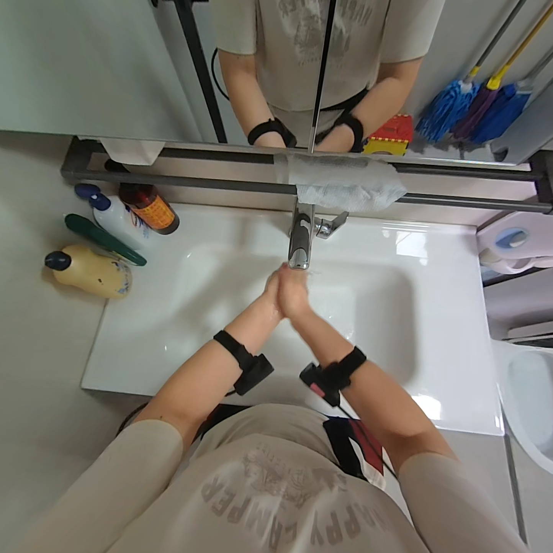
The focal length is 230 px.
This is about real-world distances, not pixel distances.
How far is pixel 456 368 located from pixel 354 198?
1.746 ft

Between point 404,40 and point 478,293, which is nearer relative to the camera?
point 404,40

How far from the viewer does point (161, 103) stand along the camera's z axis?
2.583 ft

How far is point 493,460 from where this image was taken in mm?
1167

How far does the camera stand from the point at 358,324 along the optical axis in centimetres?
66.5

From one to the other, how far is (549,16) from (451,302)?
1637 mm

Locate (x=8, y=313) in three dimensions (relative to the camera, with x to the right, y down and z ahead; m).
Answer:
(-0.482, 0.066, 0.419)

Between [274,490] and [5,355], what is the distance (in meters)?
0.540

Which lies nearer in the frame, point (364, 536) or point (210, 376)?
point (364, 536)

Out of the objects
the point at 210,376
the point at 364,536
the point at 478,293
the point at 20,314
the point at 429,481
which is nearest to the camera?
the point at 364,536

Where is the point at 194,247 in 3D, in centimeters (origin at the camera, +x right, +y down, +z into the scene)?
(-21.9, -7.9, 62.4)

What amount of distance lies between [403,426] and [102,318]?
653 millimetres

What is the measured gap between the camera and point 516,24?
3.721 ft

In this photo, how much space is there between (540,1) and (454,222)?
1.405 meters

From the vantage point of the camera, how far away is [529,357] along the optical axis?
1068 millimetres

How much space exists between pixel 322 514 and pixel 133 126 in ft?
3.197

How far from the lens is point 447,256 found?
0.628m

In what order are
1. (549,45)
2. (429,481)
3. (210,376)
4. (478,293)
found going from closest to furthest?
1. (429,481)
2. (210,376)
3. (478,293)
4. (549,45)

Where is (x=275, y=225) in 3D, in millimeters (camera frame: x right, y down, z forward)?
(-2, -140, 644)

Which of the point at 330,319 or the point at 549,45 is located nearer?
the point at 330,319

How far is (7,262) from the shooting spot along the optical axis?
0.394 m

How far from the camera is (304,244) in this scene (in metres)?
0.405

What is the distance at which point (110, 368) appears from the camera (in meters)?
0.531
